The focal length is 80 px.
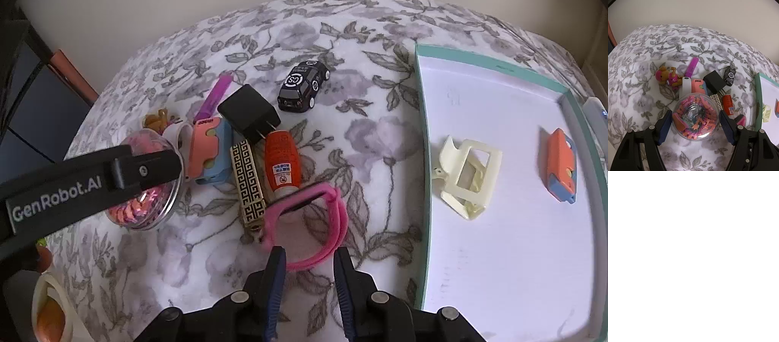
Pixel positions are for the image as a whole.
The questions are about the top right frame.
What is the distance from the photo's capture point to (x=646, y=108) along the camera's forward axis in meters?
0.179

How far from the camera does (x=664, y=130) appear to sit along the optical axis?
0.076m

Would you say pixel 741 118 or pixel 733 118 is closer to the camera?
pixel 741 118

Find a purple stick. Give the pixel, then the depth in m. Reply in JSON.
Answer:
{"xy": [691, 67], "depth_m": 0.231}

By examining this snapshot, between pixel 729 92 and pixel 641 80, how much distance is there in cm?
26.7

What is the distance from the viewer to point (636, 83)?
0.685 feet

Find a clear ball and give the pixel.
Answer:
(695, 117)

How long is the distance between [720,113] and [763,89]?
0.835ft

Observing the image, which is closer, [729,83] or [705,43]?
[729,83]

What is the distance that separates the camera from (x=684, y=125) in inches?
3.60

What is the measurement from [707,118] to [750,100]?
0.612 feet

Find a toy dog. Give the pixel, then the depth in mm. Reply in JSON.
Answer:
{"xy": [667, 79], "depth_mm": 195}

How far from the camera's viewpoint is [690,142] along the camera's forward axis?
0.151 meters

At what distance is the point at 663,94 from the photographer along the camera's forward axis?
0.200m

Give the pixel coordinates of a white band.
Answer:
(686, 87)

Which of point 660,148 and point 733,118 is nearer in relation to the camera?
point 660,148

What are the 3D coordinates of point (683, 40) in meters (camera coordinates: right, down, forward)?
(-0.044, -0.190, 0.305)

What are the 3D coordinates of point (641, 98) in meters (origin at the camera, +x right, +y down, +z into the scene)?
(-0.145, 0.033, 0.190)

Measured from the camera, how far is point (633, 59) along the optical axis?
258 mm

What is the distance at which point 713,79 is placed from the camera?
0.637 ft

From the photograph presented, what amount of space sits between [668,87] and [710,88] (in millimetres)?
109
